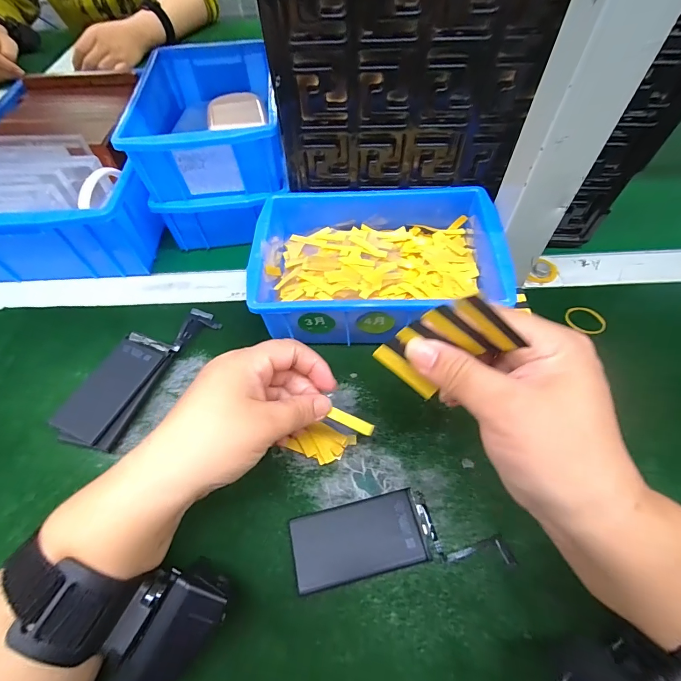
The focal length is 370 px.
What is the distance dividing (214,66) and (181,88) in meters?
0.04

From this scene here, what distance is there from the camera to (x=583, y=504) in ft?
0.48

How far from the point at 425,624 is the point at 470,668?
0.096 ft

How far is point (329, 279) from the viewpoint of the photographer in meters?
0.31

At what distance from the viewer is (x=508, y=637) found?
0.683ft

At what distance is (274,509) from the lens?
249 mm

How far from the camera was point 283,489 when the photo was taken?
25.6 centimetres

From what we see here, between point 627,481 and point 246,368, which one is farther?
point 246,368

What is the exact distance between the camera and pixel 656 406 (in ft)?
0.92

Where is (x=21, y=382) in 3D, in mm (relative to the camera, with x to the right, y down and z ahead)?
(-272, 36, 313)

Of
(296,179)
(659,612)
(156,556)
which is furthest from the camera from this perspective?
(296,179)

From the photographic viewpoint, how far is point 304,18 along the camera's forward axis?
229 mm

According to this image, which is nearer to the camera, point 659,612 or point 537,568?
point 659,612

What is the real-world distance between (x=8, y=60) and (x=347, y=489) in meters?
0.90

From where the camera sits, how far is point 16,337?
342 mm

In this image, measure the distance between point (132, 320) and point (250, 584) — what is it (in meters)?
0.24

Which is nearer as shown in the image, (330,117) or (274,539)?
(274,539)

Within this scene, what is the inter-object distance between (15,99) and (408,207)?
1.601 feet

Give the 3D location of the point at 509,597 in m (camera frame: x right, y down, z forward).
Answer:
(0.100, 0.152, 0.218)

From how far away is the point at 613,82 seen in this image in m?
0.21

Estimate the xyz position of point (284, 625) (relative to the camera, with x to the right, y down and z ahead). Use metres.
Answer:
(-0.033, 0.166, 0.215)

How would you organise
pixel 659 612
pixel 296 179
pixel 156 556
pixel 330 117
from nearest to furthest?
pixel 659 612
pixel 156 556
pixel 330 117
pixel 296 179

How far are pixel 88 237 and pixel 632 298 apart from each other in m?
0.49
